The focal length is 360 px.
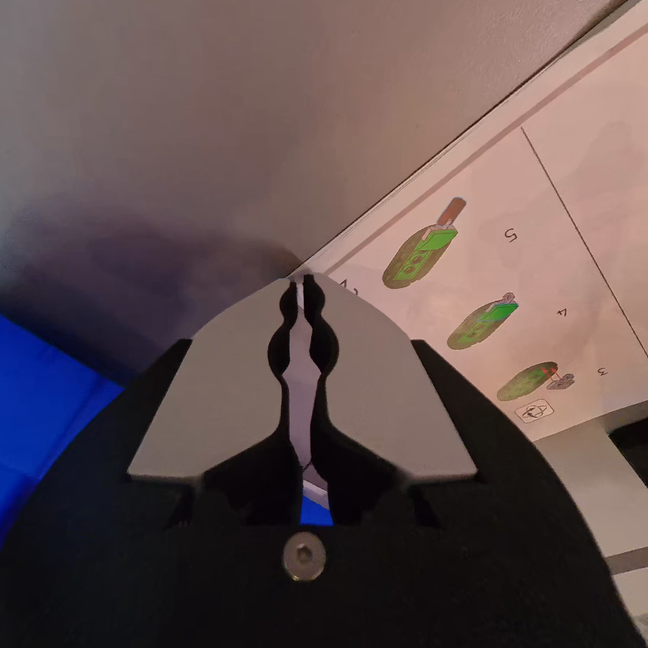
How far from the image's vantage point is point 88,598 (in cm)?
4.5

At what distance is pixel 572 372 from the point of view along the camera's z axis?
185 mm

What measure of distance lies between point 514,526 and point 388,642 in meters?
0.028

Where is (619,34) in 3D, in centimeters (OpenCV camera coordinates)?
(8.0, -8.0, 9.8)

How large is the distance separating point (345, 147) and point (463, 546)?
4.32 inches

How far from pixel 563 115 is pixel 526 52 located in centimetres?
2.3

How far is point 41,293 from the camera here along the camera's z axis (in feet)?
0.477

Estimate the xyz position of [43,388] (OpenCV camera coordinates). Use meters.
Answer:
(-0.111, 0.024, 0.135)

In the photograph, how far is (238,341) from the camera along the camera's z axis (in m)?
0.093

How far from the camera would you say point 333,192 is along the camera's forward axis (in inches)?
4.89

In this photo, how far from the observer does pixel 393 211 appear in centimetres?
12.9

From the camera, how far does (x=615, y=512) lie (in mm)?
279

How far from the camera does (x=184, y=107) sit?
10.5 cm

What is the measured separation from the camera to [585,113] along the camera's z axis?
111 millimetres

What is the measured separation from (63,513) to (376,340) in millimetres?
73

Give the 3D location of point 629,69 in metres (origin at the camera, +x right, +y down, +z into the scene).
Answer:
(0.087, -0.074, 0.104)
